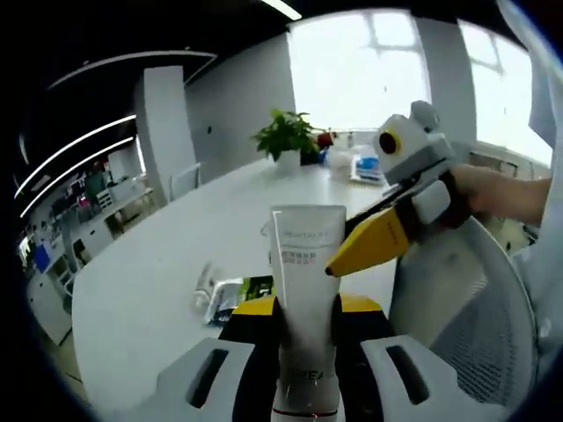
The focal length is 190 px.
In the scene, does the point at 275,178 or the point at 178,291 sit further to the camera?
the point at 275,178

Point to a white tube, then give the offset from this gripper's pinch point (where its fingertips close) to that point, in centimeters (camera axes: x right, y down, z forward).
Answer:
(304, 264), offset (0.5, -2.6, -3.3)

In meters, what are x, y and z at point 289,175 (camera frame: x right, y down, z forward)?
(-0.056, -0.219, 0.988)

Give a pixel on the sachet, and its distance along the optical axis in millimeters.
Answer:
(249, 291), 319 millimeters

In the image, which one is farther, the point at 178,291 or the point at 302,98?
the point at 302,98

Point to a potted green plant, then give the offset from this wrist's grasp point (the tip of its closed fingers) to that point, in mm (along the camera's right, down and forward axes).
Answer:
(286, 135), offset (-72, -477, 803)

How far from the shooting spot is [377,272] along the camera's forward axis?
321mm

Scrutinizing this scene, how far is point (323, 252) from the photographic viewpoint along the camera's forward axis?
93 mm

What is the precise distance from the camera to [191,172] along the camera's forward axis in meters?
1.165

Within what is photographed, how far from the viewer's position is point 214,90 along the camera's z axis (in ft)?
7.252

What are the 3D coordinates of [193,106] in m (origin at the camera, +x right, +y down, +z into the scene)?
(-1.857, -1.907, 2.444)

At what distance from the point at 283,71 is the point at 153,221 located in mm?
2268

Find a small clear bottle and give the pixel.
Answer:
(203, 287)

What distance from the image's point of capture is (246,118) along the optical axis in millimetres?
2306

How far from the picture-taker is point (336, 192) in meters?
0.680

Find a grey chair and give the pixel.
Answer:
(467, 299)

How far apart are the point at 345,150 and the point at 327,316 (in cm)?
77.4

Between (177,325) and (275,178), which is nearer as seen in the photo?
(177,325)

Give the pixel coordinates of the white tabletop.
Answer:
[149,272]

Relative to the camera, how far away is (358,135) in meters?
1.997

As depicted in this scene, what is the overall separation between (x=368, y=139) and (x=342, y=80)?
81.5cm

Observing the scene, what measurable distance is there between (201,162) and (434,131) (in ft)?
11.404

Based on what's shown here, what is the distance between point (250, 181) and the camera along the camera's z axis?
999mm
